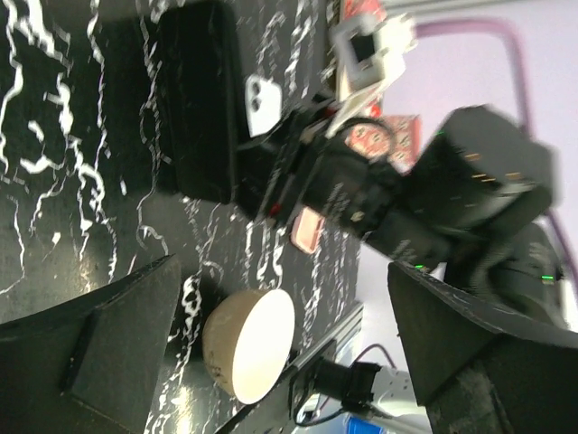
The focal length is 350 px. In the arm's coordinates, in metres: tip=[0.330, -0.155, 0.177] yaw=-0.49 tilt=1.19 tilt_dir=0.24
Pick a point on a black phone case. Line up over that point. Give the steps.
Black phone case: pixel (200, 41)
Where the gripper would land: (57, 222)
Offset right in the image ≈ 0.084 m
Offset up in the image ≈ 0.124 m
Image right, in the arm's axes = (cos(yaw), sin(yaw)) = (cos(-0.49), sin(-0.49)) = (0.882, -0.471)
Image up, in the arm's axes = (-sin(yaw), cos(yaw)) = (0.471, 0.882)
Move = offset right · image right + offset up · image up = 0.084 · (0.882, -0.471) + 0.124 · (0.471, 0.882) = (0.132, 0.070) m
Target = tip + move = (0.330, -0.155) + (0.132, 0.070) = (0.462, -0.085) m
Distance to move = √(0.132² + 0.070²) = 0.149 m
Already lined up (within 0.02 m)? 0.149 ≥ 0.02, so no
